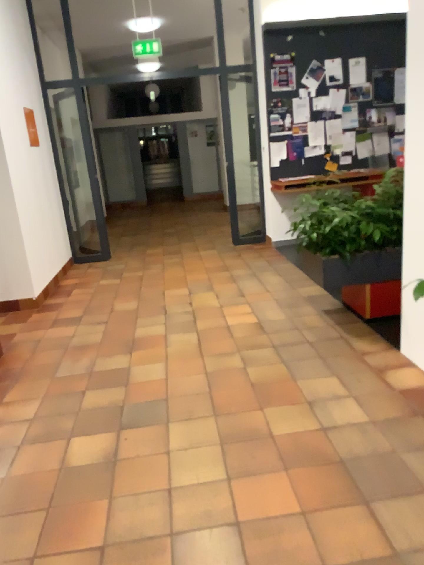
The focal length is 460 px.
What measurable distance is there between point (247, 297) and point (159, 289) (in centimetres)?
100

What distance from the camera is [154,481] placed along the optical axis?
6.62 feet

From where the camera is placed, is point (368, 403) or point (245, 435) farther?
point (368, 403)

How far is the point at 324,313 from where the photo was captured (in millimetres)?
3758

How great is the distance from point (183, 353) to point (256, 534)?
5.43ft

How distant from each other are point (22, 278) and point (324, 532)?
3763 mm

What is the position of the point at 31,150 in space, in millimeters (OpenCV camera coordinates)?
(-1881, -1319, 4820)

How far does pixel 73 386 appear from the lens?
294 cm

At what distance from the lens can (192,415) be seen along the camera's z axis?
2494 mm

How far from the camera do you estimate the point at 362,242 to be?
10.7 feet

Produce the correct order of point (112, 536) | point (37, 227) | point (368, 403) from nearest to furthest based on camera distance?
point (112, 536), point (368, 403), point (37, 227)

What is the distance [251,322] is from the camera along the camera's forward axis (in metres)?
3.69

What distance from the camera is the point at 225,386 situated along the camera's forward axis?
2.75 m

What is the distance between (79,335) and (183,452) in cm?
187

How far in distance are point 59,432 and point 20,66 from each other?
3968mm

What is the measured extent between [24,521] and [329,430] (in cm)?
140

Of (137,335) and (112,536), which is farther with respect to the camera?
(137,335)

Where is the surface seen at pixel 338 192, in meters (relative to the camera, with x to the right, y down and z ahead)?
(1.01, -0.67, 3.67)

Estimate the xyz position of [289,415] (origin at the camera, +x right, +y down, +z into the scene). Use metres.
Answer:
(0.41, 0.72, 2.40)

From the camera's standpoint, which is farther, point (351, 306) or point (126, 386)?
point (351, 306)

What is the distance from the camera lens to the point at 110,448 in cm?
228

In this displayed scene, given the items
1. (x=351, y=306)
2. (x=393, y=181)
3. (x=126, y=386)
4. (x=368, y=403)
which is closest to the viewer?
(x=368, y=403)

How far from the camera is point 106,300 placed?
4602 millimetres
